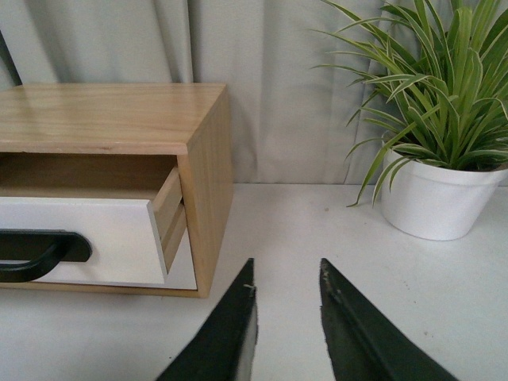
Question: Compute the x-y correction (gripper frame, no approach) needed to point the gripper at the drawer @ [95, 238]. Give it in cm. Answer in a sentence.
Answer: The alignment correction needed for the drawer @ [95, 238] in the gripper's own frame is 12.9 cm to the left and 7.9 cm down.

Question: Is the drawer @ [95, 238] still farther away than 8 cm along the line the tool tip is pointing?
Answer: yes

